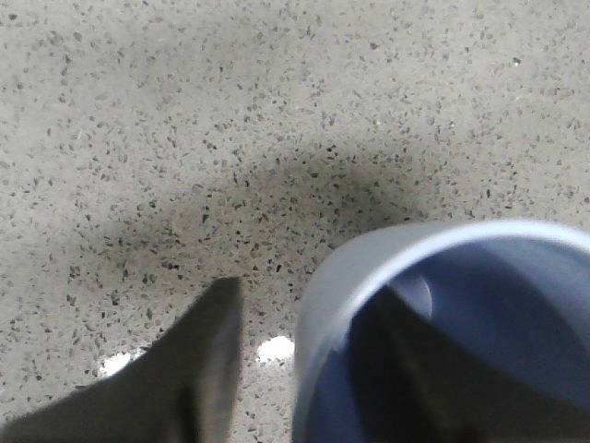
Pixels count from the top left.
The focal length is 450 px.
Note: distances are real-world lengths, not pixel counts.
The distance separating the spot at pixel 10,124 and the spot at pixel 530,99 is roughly 8.3 in.
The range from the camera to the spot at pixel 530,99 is 7.7 in.
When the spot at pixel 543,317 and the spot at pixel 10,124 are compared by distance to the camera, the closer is the spot at pixel 543,317.
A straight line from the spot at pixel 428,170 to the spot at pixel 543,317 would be 2.8 in long.
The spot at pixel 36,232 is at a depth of 6.7 in.
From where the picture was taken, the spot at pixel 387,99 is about 7.5 in away.
